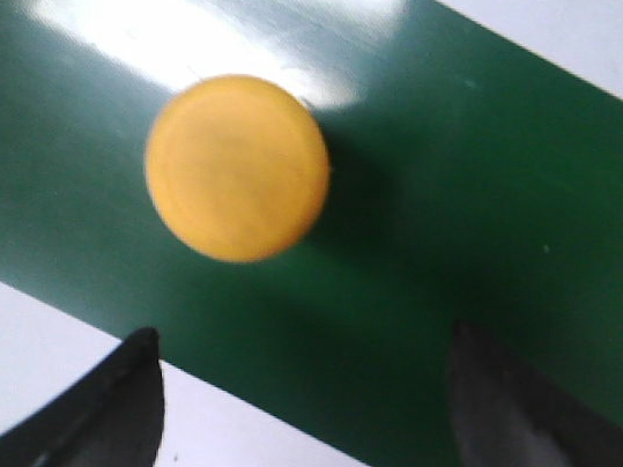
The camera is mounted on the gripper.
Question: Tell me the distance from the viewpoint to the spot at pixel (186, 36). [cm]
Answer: Roughly 18.3 cm.

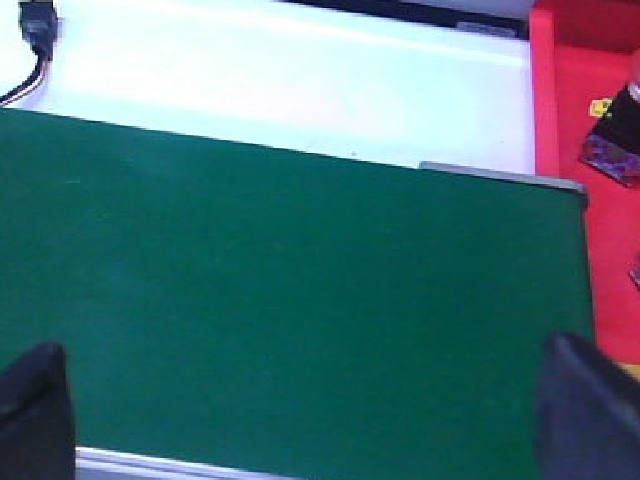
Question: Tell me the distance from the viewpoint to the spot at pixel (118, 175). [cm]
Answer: Roughly 35.9 cm.

